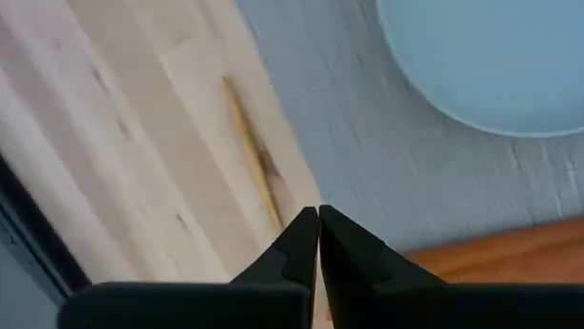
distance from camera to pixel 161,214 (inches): 10.5
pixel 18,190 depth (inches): 10.9
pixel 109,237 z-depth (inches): 11.1
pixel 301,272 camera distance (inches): 2.4
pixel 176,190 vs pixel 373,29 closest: pixel 373,29
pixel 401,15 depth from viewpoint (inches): 7.2
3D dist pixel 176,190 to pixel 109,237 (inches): 3.5
